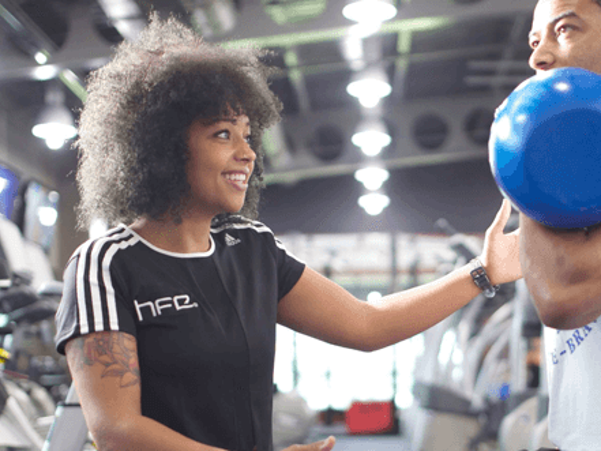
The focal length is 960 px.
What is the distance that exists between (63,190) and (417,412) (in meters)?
6.07

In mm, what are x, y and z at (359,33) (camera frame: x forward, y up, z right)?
(6690, 1340, 410)

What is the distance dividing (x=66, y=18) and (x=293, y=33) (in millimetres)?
2366

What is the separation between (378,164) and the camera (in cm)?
1122

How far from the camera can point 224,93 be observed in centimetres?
156

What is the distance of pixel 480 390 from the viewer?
6.49m

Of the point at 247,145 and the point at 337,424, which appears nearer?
the point at 247,145

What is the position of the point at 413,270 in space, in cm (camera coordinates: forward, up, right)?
(1047, -49, 124)

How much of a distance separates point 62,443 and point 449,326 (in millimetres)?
4239

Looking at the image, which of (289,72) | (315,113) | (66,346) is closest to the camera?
(66,346)

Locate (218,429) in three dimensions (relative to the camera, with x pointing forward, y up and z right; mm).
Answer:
(1393, -292, -115)

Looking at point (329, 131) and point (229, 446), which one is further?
point (329, 131)

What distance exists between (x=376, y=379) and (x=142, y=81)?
10308 millimetres

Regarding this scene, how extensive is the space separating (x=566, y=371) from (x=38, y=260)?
643cm

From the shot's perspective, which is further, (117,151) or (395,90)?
(395,90)

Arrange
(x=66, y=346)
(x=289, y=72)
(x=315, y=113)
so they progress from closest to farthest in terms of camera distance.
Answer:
(x=66, y=346) < (x=289, y=72) < (x=315, y=113)

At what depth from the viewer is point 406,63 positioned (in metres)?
9.74

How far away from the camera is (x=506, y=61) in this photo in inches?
371

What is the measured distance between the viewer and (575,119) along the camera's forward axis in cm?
95

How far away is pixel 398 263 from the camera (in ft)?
39.6

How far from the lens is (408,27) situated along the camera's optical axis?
6634 mm

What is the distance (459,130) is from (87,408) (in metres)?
10.2

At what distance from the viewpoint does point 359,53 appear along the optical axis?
342 inches
